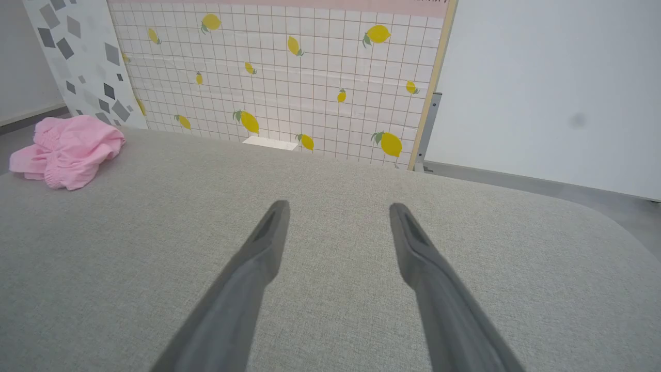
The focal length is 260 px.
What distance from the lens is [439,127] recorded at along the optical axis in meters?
1.07

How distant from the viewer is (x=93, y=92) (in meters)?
1.21

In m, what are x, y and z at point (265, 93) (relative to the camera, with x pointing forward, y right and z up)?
(0.990, -0.255, 0.357)

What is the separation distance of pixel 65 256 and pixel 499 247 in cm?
50.9

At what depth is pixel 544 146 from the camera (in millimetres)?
994

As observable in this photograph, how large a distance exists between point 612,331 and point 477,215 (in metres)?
0.18

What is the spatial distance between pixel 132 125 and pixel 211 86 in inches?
22.28

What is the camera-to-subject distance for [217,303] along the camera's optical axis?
0.06 m

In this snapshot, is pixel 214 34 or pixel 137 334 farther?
pixel 214 34

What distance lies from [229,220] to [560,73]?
115.8 centimetres

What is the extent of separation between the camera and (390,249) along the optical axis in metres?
0.30

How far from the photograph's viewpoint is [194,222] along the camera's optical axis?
1.042 feet

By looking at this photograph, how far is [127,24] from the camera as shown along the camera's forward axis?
979 mm

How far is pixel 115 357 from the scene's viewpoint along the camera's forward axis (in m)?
0.20

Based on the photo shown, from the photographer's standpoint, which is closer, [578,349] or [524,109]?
[578,349]

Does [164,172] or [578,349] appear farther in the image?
[164,172]

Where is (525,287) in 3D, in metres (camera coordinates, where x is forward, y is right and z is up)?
(0.268, 0.210, -0.110)

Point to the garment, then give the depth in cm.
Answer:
(65, 146), 37.3 cm
